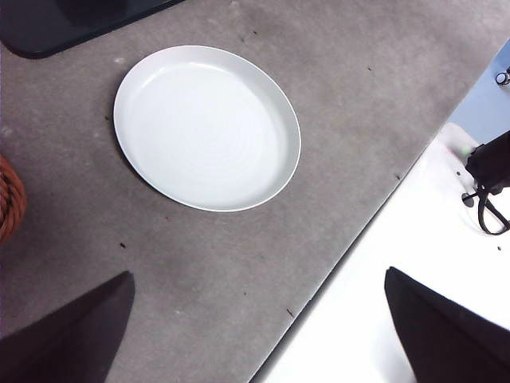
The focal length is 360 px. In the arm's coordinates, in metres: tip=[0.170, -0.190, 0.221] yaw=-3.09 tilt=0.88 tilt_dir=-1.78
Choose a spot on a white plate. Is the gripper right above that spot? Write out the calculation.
White plate: pixel (205, 127)
Going straight down, the gripper lands at: (188, 340)
Gap right in the image: about -0.003 m
Gap up in the image: about 0.199 m
Image right, in the arm's axes = (cos(yaw), sin(yaw)) = (cos(-3.09), sin(-3.09)) = (-0.999, -0.052)
Image up, in the arm's axes = (-sin(yaw), cos(yaw)) = (0.052, -0.999)
Move = gap right * image right + gap up * image up = -0.003 * (-0.999, -0.052) + 0.199 * (0.052, -0.999) = (0.013, -0.199) m
Target = tip + move = (0.170, -0.190) + (0.013, -0.199) = (0.183, -0.389) m
Distance to move = sqrt(0.013^2 + (-0.199)^2) = 0.199 m
Lined up (within 0.02 m)? 0.199 >= 0.02, so no
